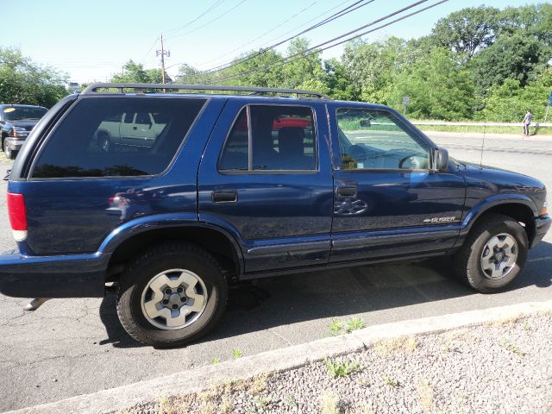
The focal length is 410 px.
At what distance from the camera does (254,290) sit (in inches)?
161

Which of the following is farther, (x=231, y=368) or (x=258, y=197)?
(x=258, y=197)

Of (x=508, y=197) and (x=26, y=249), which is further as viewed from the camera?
(x=508, y=197)

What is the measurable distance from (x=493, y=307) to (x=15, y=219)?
12.3ft

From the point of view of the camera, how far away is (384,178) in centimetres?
342

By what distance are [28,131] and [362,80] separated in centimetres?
5209

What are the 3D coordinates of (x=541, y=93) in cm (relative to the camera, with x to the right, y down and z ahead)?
(2548, -1090, 3925)

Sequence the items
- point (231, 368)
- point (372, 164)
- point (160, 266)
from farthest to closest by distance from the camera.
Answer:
point (372, 164), point (160, 266), point (231, 368)

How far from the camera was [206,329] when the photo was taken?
10.4ft

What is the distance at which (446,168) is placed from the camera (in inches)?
142

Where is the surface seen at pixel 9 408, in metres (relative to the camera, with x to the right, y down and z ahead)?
(-1.59, 1.20, 2.44)

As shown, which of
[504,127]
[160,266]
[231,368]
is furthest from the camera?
[504,127]

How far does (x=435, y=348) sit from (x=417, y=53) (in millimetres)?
70522

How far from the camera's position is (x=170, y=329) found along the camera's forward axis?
3061 millimetres

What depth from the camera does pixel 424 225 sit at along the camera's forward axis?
3.66 meters

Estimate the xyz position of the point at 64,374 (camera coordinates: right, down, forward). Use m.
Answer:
(-1.44, 1.14, 2.78)

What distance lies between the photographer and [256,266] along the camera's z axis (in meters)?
3.20

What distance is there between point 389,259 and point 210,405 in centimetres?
210

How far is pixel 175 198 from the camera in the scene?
284cm

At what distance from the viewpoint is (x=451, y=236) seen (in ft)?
12.4

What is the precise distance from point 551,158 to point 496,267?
12810mm

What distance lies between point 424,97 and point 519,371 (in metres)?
45.2
